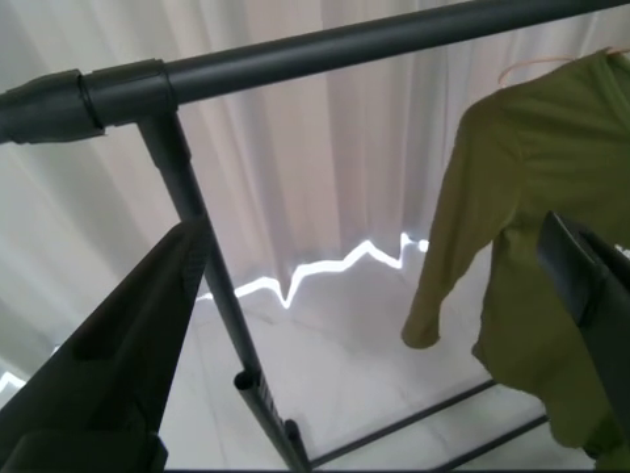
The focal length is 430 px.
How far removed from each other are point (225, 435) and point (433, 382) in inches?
23.82

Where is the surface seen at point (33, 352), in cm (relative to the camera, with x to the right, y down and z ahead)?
(-81.9, 33.9, 127.6)

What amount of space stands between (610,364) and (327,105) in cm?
98.4

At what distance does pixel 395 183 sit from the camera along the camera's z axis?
1308 millimetres

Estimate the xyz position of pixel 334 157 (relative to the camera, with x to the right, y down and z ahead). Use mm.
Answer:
(55, -219, 1171)

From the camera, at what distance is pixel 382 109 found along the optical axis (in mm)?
1126

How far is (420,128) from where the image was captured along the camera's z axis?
119.0 centimetres

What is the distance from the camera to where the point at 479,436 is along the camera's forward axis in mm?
1096

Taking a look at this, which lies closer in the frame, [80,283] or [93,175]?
[93,175]

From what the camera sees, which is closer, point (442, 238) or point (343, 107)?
point (442, 238)

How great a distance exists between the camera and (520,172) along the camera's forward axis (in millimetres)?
421

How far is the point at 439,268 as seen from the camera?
0.576 m

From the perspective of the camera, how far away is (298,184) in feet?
4.054

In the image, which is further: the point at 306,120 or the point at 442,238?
the point at 306,120

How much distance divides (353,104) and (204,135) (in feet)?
1.259

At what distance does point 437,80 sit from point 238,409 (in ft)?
3.451

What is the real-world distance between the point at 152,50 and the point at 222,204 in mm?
440

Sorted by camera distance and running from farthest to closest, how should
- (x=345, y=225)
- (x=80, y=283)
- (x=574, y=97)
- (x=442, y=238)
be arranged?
(x=345, y=225) > (x=80, y=283) > (x=442, y=238) > (x=574, y=97)

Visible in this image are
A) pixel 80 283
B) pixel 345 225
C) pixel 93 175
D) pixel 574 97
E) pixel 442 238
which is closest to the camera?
pixel 574 97

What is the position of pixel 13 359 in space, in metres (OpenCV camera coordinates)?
(-0.835, 0.341, 1.219)

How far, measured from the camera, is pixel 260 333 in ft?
4.475

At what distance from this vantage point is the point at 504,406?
3.750 ft

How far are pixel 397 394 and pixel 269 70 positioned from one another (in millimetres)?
1118
